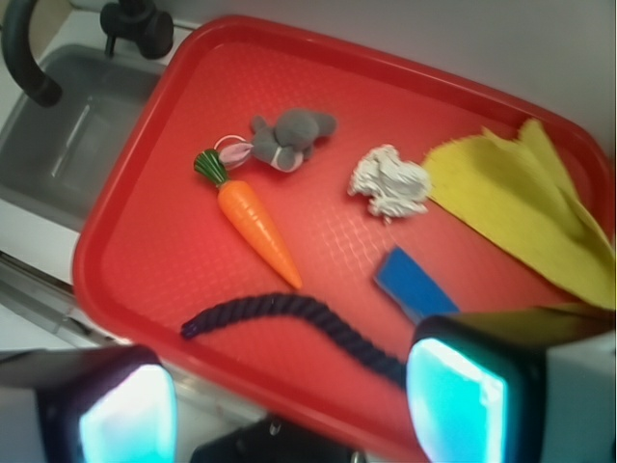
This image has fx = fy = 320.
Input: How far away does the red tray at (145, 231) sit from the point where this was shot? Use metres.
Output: 0.230 metres.
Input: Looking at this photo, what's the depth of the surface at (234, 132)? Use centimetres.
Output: 24.2 centimetres.
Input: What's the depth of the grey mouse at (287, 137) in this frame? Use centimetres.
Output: 21.9 centimetres.
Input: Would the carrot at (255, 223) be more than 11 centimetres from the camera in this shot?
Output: Yep.
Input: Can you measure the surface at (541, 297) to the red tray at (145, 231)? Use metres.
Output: 0.286 metres.
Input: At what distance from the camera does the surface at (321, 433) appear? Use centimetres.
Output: 19.3 centimetres.
